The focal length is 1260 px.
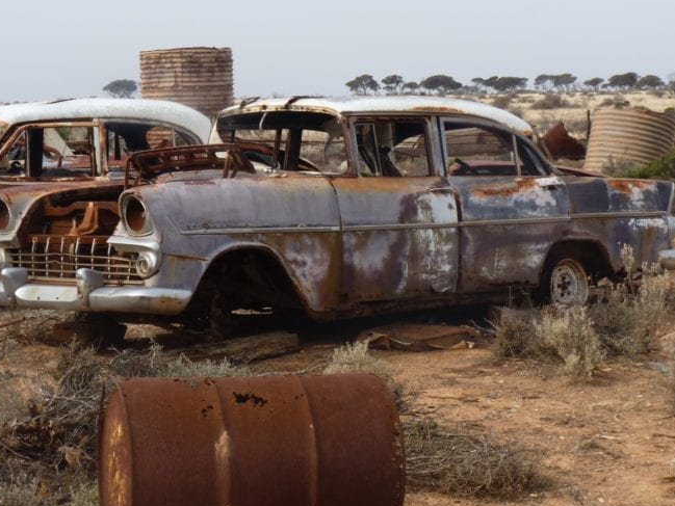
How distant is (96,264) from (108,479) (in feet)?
11.9

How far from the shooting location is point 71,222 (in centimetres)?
863

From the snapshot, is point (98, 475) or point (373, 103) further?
point (373, 103)

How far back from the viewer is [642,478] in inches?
229

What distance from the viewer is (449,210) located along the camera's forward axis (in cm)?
881

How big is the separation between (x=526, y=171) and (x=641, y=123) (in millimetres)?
11545

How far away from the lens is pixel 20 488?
5035 mm

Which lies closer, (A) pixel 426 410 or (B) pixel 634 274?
(A) pixel 426 410

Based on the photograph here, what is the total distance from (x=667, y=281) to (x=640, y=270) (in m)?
0.61

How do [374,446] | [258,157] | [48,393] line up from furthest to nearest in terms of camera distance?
[258,157] > [48,393] > [374,446]

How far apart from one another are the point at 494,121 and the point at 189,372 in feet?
12.2

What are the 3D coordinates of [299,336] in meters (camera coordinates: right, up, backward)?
(-0.28, -0.60, -9.05)

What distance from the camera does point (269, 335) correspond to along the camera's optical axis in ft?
28.0

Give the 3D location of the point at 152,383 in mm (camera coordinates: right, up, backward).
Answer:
(-675, -478, -4590)

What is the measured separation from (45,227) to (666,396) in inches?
166

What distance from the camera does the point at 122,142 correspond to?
9954 millimetres

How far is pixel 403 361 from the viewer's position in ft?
27.8

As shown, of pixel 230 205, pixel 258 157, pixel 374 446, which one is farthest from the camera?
pixel 258 157

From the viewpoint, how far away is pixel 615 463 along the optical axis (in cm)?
609

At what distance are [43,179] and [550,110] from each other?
143 ft

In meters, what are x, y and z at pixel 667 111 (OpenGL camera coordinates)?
(8.99, 3.86, -34.49)

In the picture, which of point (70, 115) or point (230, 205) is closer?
point (230, 205)

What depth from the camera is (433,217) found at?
28.6ft
